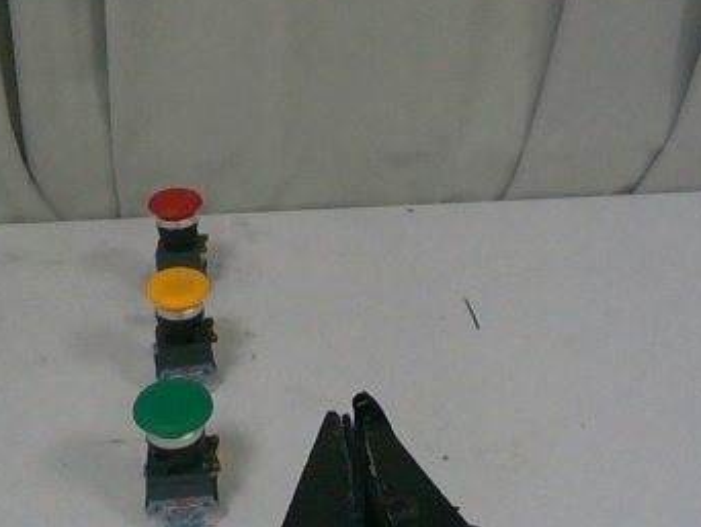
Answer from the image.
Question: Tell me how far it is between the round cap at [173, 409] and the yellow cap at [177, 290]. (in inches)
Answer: 4 in

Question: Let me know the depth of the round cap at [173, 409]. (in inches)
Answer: 15 in

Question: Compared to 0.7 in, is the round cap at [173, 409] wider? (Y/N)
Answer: Y

